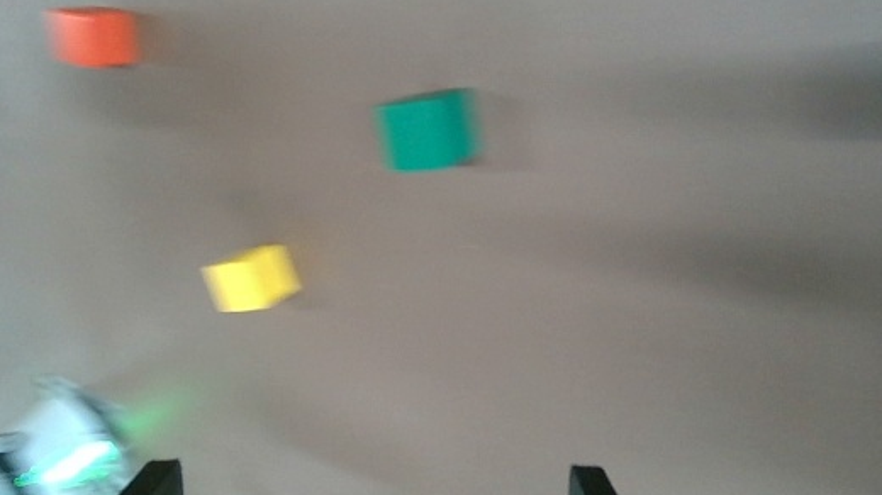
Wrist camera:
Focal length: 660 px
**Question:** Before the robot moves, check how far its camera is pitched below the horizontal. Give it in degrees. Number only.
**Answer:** 52

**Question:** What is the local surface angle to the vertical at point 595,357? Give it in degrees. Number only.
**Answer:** 90

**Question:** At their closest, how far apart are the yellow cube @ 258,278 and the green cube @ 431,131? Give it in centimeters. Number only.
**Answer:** 17.7

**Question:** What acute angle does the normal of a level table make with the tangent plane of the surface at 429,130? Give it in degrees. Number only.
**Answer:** 88

